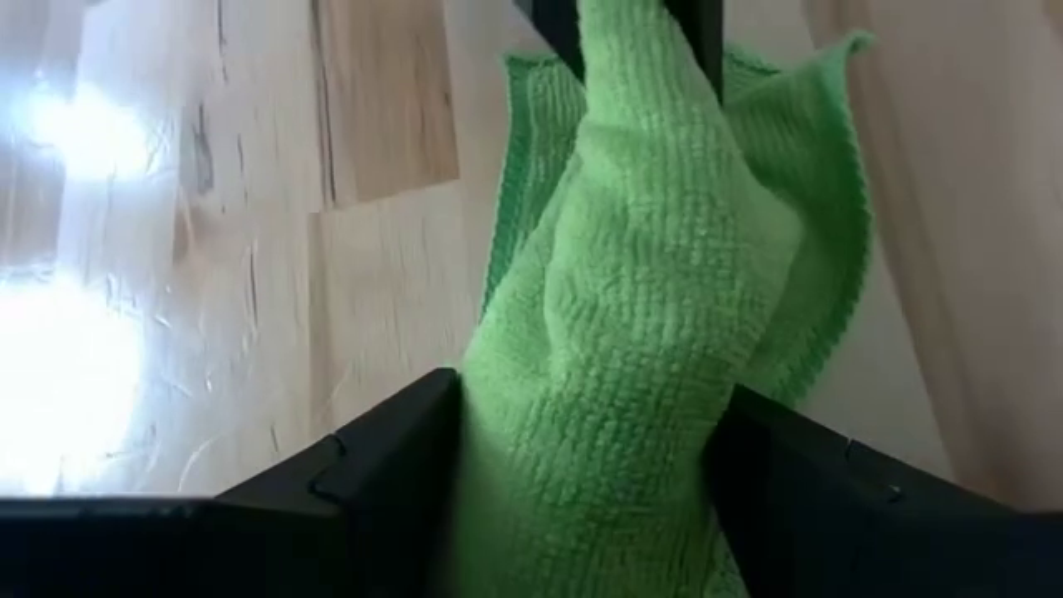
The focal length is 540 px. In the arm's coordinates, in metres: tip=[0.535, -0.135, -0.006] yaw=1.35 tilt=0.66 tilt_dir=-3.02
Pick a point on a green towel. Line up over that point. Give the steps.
Green towel: at (685, 226)
Spot straight below the gripper: (585, 397)
Error right in the picture ≈ 0.021 m
Error up in the picture ≈ 0.024 m
Picture right, in the arm's axes = (cos(yaw), sin(yaw)) = (cos(1.35), sin(1.35)) = (0.219, 0.976)
Picture up, in the arm's axes = (-sin(yaw), cos(yaw)) = (-0.976, 0.219)
Move = error right × picture right + error up × picture up = 0.021 × (0.219, 0.976) + 0.024 × (-0.976, 0.219) = (-0.019, 0.026) m
Target = tip + move = (0.535, -0.135) + (-0.019, 0.026) = (0.516, -0.109) m
Distance to move = √((-0.019)² + 0.026²) = 0.032 m
Lined up already (within 0.02 m)? 0.032 ≥ 0.02, so no
